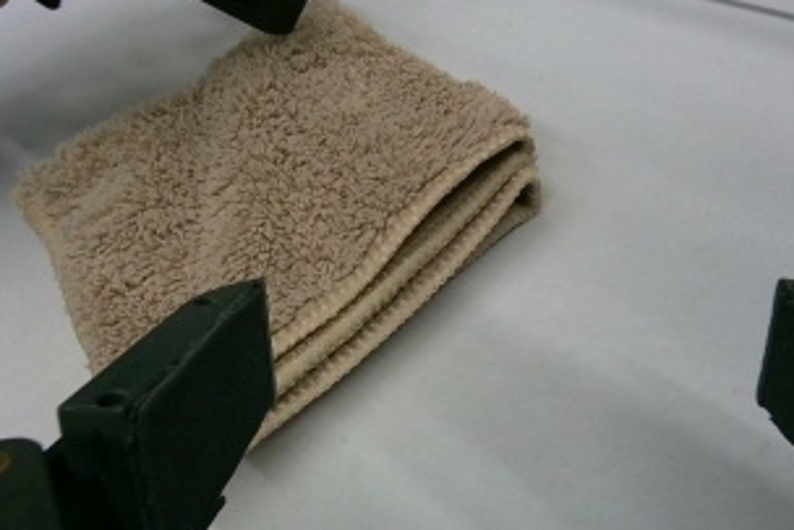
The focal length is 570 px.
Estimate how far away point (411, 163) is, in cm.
15.5
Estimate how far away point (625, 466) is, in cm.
12.1
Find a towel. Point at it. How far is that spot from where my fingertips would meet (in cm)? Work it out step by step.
Where the fingertips would meet: pixel (508, 299), depth ≈ 11.2 cm
Towel: pixel (327, 173), depth ≈ 16.1 cm
Forward = object depth - fingertip depth = 16.1 - 11.2 = 4.9 cm
Right of the fingertips ≈ -4.7 cm
Down from the fingertips ≈ -3.3 cm
Straight-line distance = √(forward² + right² + down²) = √(4.9² + (-4.7)² + (-3.3)²) = 7.5 cm
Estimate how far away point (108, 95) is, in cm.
23.7
